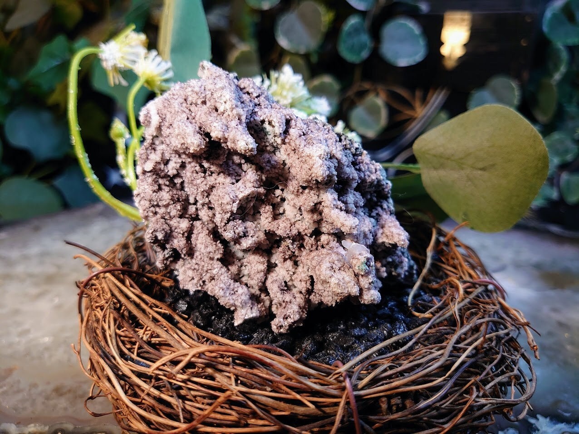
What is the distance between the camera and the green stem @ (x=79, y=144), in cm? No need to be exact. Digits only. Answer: 16
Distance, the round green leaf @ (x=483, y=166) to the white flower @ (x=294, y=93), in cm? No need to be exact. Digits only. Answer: 6
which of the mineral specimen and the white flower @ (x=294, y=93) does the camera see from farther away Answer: white flower
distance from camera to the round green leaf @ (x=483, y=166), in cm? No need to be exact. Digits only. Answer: 14
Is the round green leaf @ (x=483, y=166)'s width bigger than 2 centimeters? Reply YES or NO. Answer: YES.
